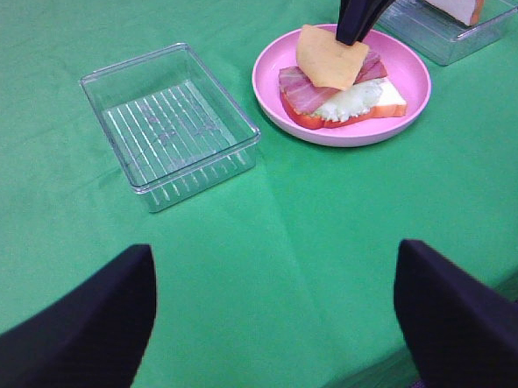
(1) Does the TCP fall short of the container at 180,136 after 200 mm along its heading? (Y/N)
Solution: Y
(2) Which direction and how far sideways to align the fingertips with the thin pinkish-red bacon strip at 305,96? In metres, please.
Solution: right 0.042 m
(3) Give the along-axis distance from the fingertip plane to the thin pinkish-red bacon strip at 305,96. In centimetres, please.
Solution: roughly 38.8 cm
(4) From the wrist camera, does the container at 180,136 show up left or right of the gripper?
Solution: left
